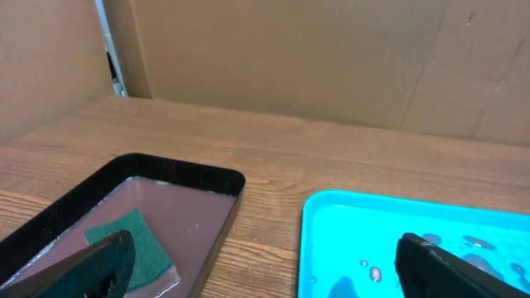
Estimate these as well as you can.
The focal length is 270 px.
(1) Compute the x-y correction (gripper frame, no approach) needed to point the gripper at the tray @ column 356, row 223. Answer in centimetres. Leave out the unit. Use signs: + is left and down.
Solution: [-11.3, 15.8]
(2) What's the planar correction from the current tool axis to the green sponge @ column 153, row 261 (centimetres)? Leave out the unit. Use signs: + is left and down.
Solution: [10.2, 12.7]
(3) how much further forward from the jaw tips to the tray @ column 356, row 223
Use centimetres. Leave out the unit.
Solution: 19.0
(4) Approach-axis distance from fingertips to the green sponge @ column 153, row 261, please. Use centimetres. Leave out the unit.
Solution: 10.3
